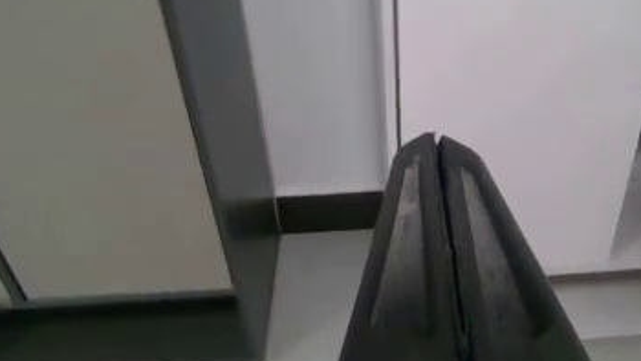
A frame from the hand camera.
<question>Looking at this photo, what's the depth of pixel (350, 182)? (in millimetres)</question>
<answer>Roughly 1077 millimetres.</answer>
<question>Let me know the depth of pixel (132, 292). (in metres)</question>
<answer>Roughly 0.806 metres.</answer>
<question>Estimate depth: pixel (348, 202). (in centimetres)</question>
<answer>Roughly 107.9 centimetres.</answer>
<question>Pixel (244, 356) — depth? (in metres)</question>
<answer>Roughly 0.889 metres.</answer>
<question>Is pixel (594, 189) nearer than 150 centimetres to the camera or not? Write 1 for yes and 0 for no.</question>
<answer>1</answer>
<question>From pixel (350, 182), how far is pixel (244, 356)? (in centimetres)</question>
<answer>Roughly 35.7 centimetres.</answer>
